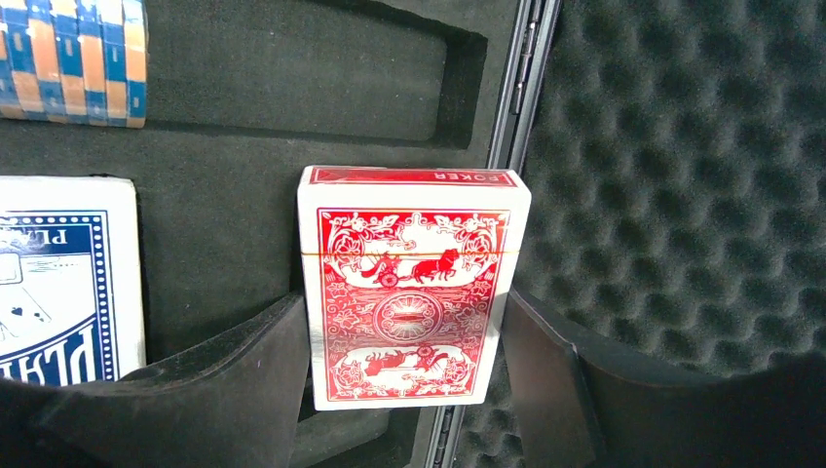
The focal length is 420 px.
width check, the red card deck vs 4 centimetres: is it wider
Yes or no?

Yes

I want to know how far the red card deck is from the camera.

11.9 centimetres

